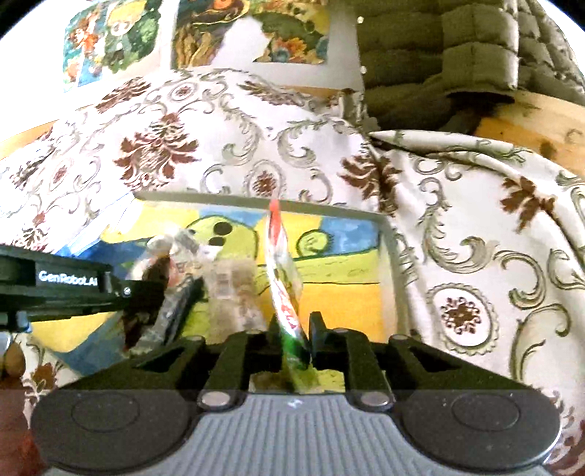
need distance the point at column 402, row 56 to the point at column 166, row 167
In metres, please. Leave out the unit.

0.503

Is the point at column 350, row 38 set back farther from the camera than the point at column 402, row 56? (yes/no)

Yes.

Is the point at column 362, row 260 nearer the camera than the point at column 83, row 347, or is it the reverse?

point at column 83, row 347

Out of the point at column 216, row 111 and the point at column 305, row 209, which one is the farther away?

point at column 216, row 111

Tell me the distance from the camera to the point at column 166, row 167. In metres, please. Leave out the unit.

0.367

